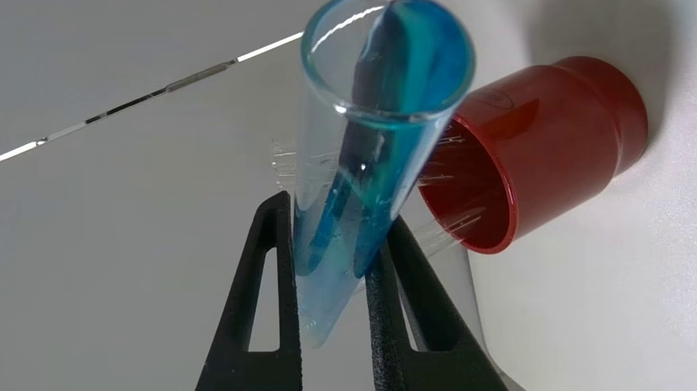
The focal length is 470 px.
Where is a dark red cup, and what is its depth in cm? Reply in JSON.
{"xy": [540, 151], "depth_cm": 20.8}
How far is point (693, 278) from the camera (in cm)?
24.6
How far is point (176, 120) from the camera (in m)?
0.330
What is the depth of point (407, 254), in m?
0.105
